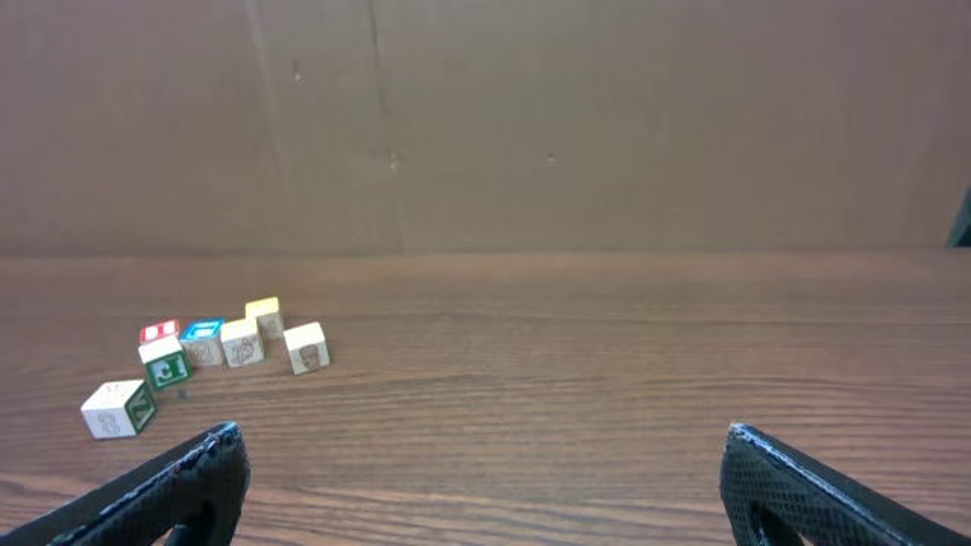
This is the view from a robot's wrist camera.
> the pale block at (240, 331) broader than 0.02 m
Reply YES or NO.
YES
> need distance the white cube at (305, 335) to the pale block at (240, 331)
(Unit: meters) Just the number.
0.064
